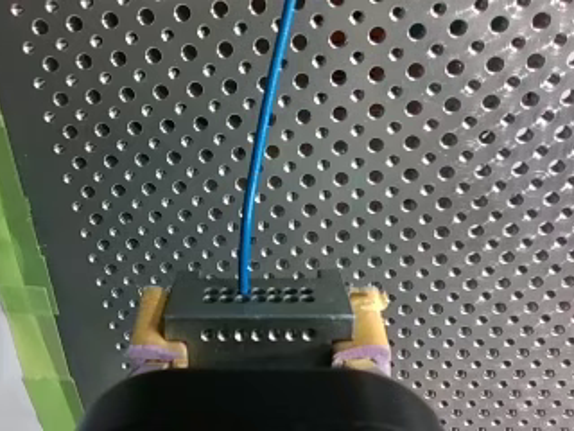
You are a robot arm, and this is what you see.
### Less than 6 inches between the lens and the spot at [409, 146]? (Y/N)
N

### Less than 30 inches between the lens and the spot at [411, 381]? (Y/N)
Y

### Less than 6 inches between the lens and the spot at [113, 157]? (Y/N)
N

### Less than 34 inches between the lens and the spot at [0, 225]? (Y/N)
Y

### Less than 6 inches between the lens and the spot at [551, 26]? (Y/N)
N

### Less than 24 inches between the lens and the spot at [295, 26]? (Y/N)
Y

